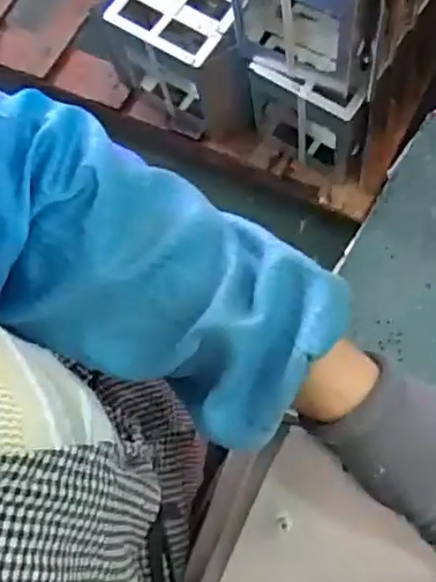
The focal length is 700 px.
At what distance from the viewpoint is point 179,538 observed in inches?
17.03

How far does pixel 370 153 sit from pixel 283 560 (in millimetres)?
888

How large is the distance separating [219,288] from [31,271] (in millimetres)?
86

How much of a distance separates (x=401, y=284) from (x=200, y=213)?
24.0cm

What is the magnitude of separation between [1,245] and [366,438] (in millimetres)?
186

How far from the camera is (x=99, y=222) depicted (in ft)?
1.056

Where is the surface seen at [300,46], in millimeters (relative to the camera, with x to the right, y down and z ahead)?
(121, -356, 990)

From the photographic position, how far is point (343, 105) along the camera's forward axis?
1.006 metres

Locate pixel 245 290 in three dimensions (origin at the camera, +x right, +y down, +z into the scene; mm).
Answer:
(14, -1, 331)

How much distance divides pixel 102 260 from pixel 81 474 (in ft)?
0.338

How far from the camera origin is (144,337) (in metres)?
0.334

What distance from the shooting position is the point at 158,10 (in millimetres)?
1043

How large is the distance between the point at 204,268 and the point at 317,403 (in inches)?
3.32

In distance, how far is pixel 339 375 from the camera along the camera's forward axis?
13.18 inches

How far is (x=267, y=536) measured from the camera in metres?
0.396

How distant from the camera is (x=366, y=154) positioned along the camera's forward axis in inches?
45.86

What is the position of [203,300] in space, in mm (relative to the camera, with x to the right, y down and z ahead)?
(-6, 4, 327)

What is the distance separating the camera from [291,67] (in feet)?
3.250
